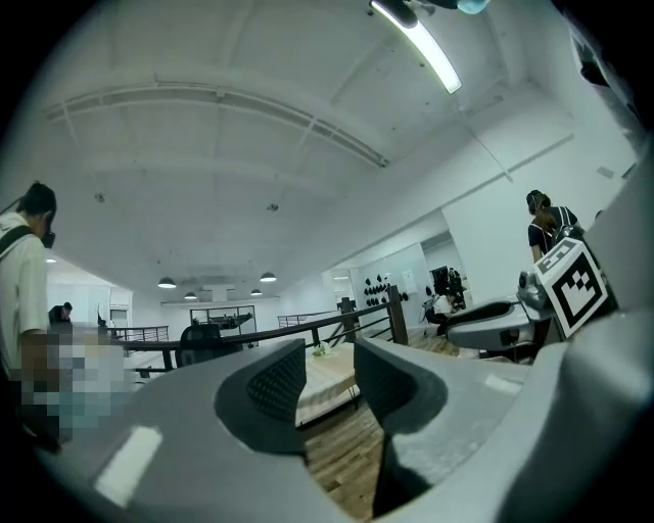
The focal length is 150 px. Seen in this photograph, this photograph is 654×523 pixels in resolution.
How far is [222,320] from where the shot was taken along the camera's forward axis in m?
5.277

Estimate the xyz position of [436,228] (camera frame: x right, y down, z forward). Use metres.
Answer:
(2.831, -0.931, 3.507)

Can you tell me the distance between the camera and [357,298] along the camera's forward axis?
545.7cm

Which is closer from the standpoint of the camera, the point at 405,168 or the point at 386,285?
the point at 405,168

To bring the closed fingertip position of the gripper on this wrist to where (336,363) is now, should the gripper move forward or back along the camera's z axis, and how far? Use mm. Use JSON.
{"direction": "forward", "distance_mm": 874}

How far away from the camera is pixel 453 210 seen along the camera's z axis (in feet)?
5.691

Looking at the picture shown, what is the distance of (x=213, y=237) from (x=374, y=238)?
3.990 meters

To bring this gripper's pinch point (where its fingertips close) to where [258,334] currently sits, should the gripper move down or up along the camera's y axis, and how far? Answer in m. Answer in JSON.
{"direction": "down", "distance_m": 0.586}

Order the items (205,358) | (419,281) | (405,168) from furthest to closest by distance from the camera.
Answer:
1. (419,281)
2. (405,168)
3. (205,358)

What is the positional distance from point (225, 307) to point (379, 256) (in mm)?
6249

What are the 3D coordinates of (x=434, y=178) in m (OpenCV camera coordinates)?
(1.559, -1.261, 1.834)

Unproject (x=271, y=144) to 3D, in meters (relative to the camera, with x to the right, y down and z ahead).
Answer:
(-0.908, -1.893, 2.001)

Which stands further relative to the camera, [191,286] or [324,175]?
[191,286]

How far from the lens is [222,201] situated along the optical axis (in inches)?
105.71

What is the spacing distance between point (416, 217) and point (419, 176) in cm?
68.1

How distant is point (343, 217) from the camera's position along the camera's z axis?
3.429m

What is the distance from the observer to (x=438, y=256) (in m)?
3.971

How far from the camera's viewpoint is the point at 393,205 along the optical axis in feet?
7.962

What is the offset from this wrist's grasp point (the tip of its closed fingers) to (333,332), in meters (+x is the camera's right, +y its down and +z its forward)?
(0.103, 1.500, 3.191)

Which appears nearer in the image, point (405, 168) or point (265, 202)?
point (405, 168)

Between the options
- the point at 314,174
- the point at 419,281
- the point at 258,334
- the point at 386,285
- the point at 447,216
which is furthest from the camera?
the point at 386,285

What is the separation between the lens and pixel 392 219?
2.442 m

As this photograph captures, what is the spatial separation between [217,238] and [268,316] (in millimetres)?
3869

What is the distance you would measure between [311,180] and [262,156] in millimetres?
1058

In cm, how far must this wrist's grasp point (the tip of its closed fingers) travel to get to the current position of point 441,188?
254.2

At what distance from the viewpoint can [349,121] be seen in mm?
1665

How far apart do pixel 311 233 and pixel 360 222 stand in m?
1.810
